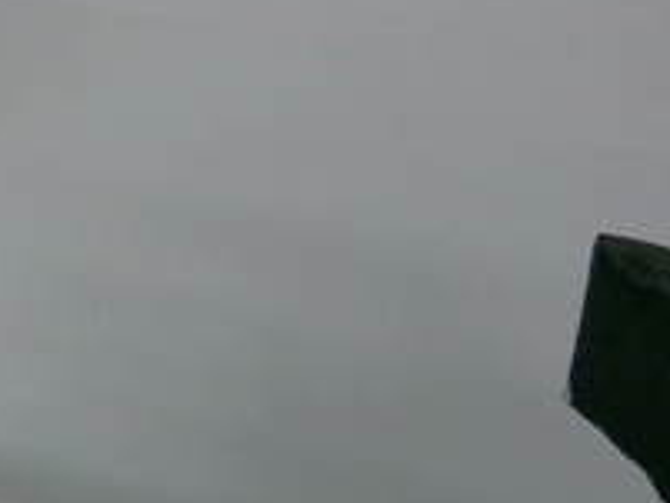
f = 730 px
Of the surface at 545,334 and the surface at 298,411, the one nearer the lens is the surface at 298,411.
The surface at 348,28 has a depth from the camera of 256 millimeters.
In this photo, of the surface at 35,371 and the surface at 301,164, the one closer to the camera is the surface at 35,371.
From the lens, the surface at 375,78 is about 240 millimeters away.
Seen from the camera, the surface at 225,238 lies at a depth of 187 millimeters.
